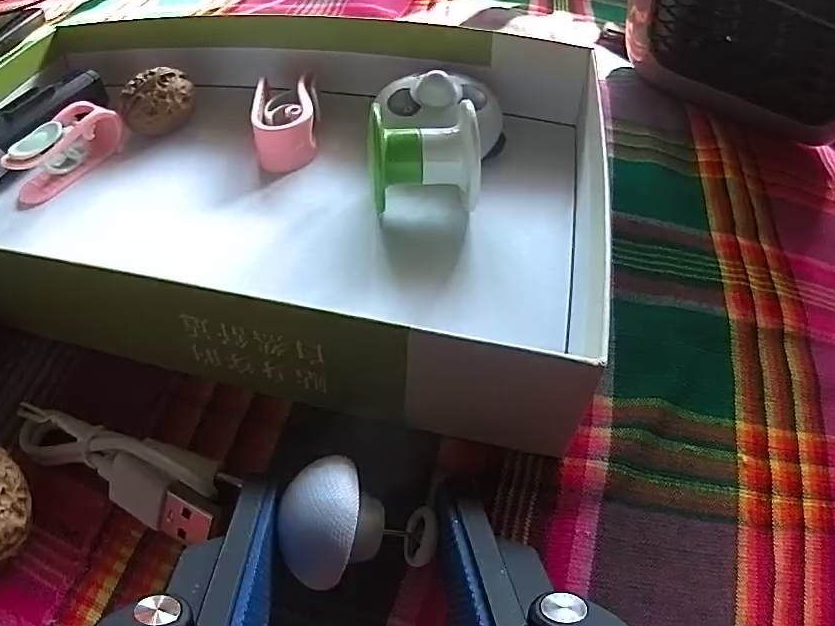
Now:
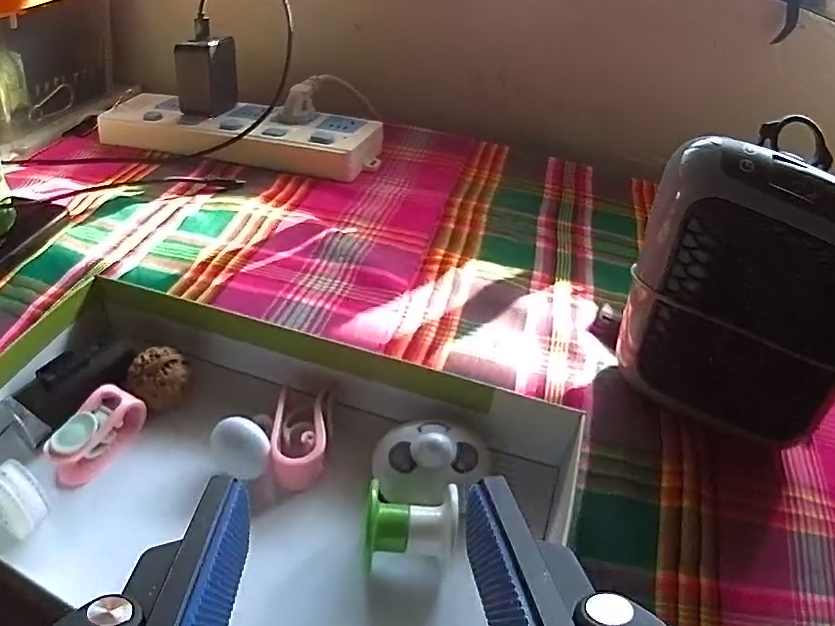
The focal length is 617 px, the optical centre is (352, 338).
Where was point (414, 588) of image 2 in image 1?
[437, 231]
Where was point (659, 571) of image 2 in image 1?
[714, 232]
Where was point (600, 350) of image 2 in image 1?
[609, 56]
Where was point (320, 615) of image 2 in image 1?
[321, 270]
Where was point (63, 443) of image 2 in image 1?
[23, 149]
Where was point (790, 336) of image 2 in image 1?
out of view
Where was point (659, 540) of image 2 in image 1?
[707, 207]
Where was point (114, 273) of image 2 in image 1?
hidden
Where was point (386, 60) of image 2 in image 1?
out of view
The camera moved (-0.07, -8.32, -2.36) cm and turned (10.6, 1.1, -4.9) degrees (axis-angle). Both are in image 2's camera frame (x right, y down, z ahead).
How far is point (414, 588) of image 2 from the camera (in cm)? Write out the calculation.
Match in image 1: (437, 231)
Lens distortion: too large to triangulate
Estimated depth ~ 20.5 cm
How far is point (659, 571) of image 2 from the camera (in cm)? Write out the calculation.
Match in image 1: (714, 232)
Lens distortion: too large to triangulate
Estimated depth ~ 20.9 cm
